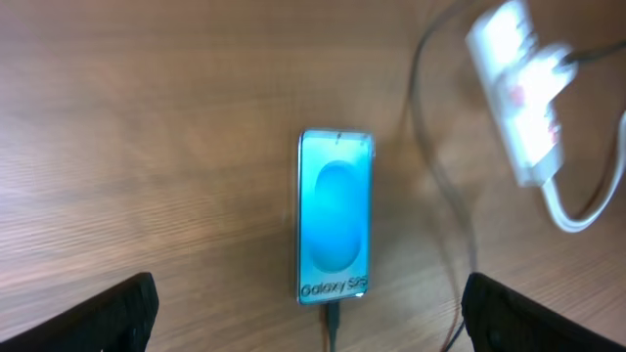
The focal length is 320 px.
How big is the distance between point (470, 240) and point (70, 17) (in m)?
0.410

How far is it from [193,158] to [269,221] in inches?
3.02

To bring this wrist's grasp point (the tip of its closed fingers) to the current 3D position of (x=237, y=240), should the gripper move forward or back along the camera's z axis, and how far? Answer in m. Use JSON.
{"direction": "forward", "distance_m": 0.153}

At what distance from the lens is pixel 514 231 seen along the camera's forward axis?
39.5 centimetres

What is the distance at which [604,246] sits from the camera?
493 millimetres

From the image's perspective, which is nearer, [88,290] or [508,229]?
[88,290]

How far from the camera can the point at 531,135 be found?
36.1 cm

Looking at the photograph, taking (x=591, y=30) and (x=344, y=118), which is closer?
(x=344, y=118)

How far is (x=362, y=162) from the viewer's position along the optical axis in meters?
0.283

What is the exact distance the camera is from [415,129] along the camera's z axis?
1.051ft

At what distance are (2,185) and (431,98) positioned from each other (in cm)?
35.0

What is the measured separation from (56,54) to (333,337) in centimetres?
30.1

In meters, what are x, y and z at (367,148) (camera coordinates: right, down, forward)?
(0.048, -0.026, 0.285)

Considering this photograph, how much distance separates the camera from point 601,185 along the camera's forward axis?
1.582ft

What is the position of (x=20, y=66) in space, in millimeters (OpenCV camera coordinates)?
(-177, -66, 189)

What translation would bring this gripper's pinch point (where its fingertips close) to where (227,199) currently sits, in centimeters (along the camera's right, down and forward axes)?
(-6.6, -1.6, 14.9)

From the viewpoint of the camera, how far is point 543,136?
372mm

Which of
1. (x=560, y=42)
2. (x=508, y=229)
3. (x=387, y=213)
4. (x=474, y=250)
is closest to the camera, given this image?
(x=387, y=213)

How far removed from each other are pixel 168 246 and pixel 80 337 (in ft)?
0.565

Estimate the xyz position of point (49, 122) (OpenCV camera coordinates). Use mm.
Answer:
(-165, -34, 196)

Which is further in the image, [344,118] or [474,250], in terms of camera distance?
[474,250]

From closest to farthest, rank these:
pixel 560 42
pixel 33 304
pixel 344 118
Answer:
pixel 33 304
pixel 344 118
pixel 560 42

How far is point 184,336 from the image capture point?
0.234 metres

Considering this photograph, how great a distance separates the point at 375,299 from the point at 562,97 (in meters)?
0.384

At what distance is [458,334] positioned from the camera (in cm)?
35.9

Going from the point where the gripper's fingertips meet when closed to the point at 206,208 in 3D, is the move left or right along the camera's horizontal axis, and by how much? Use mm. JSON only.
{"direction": "left", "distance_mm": 79}

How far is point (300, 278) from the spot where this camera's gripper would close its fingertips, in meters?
0.177
